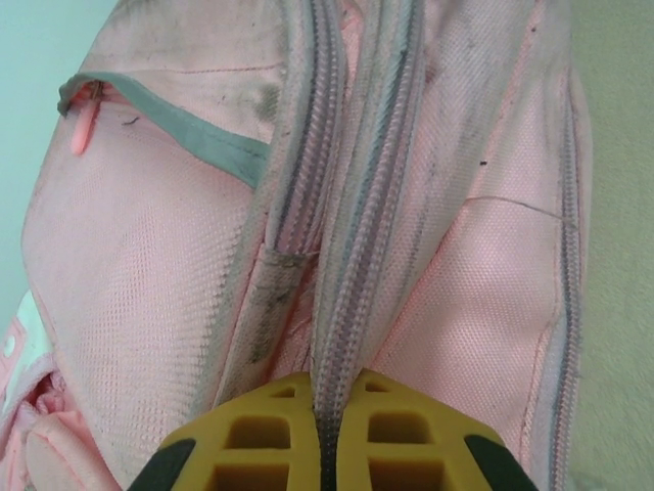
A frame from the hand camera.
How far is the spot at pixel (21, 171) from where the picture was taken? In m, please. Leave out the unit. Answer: 0.414
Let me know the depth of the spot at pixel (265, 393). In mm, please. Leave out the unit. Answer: 79
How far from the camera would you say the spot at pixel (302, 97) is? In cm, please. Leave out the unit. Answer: 8.2
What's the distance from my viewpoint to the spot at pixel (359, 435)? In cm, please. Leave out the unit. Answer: 6.4
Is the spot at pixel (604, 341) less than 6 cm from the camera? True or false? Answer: False.
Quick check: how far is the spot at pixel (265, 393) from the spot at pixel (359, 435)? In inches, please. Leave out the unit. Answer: 0.9
